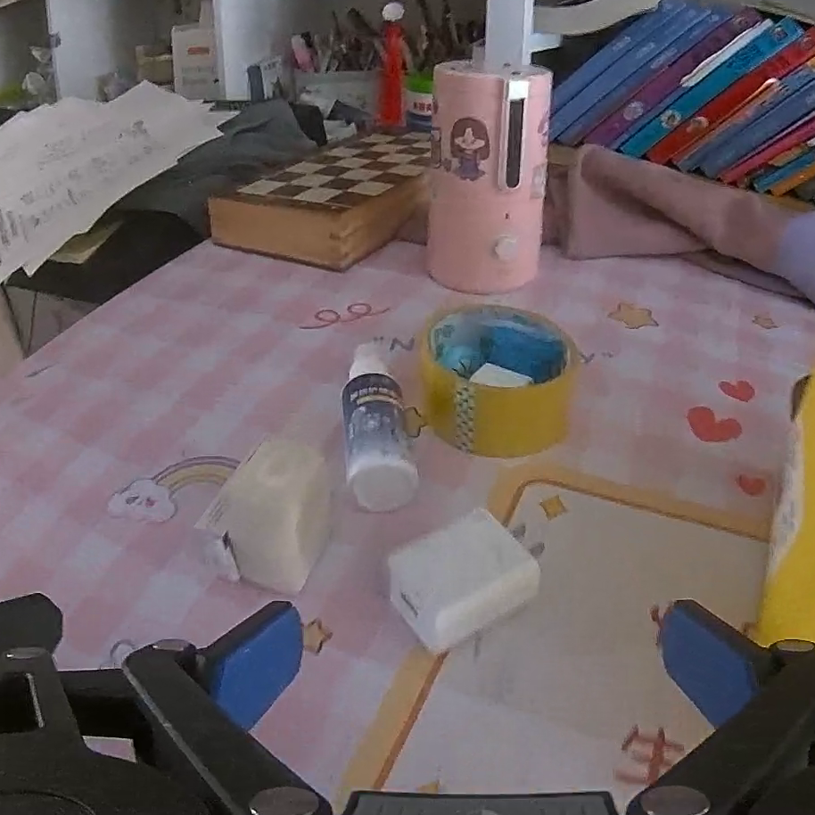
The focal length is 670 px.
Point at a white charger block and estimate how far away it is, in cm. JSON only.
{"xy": [463, 579], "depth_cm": 25.7}
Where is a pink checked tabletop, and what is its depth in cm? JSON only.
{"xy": [144, 394], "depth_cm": 38.2}
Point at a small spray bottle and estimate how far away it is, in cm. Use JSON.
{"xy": [376, 430], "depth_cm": 31.3}
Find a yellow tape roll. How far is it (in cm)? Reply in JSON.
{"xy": [501, 385], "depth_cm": 35.8}
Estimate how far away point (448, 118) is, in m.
0.410
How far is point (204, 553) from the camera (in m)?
0.292
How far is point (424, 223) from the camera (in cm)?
56.7
